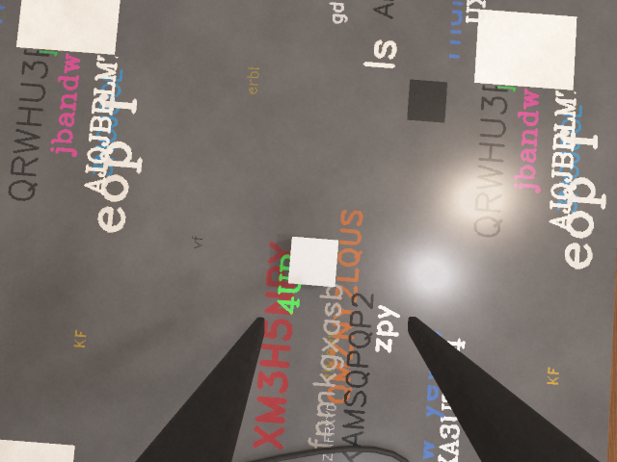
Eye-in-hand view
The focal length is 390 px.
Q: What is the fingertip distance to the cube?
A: Around 106 mm, I'd say.
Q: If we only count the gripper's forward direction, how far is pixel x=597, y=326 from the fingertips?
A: Around 126 mm forward.
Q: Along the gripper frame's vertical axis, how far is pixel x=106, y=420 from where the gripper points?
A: Pixel x=106, y=420 is 120 mm down.
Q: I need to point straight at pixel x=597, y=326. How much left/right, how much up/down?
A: 197 mm to the right and 56 mm down.
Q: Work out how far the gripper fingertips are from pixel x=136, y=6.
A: About 284 mm from pixel x=136, y=6.
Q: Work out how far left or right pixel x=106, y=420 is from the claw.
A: Maybe 154 mm to the left.
